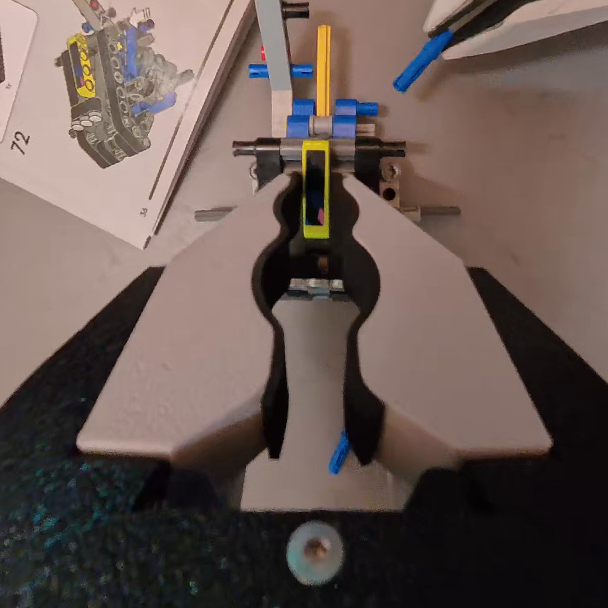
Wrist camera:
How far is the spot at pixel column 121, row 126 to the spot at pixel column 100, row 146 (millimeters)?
12 mm.
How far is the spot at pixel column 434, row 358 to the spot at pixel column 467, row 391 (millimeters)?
8 mm.
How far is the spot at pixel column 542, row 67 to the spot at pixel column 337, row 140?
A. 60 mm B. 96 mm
B
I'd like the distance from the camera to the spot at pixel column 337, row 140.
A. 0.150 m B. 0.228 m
A
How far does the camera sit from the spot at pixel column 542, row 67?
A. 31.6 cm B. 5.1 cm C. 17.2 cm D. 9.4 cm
C
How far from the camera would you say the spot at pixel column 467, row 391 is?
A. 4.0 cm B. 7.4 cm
B
